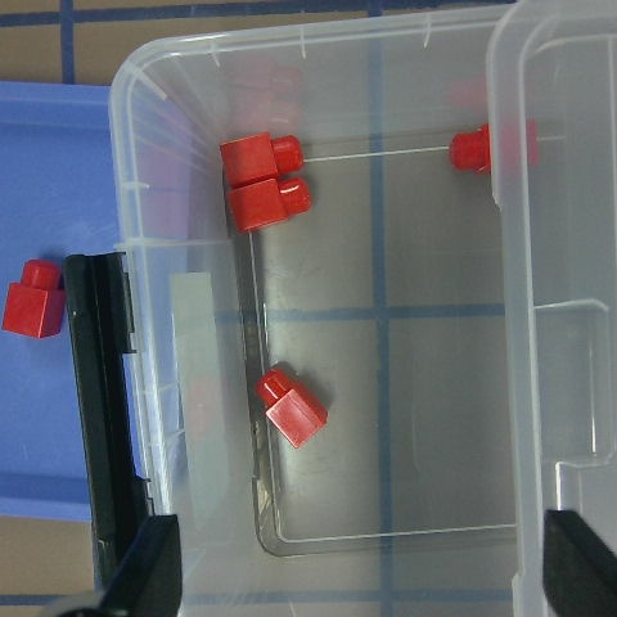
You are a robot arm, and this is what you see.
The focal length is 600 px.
(1) State the distance between the gripper fingertips and the red block at (35,302). Tell me briefly.
Solution: Something like 36.5 cm.
